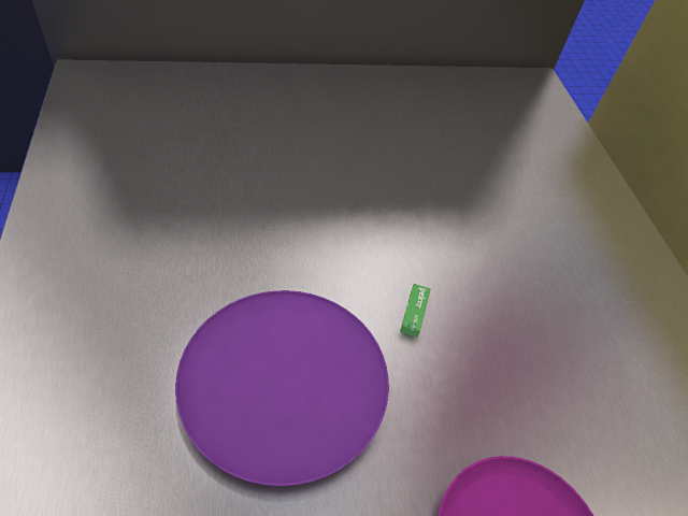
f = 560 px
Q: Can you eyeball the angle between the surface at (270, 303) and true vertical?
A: 64°
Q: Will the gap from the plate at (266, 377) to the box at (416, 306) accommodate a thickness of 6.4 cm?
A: no
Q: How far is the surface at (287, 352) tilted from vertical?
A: 90°
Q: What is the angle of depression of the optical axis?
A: 50°
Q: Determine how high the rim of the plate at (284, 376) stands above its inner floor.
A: 1.1 cm
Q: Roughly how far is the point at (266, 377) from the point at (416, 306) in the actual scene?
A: 18.3 cm
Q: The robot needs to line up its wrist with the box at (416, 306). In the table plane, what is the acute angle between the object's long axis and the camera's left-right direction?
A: 73°
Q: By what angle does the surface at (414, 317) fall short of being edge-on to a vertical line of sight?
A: 90°
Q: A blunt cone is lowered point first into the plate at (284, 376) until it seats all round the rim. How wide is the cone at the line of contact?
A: 20.4 cm
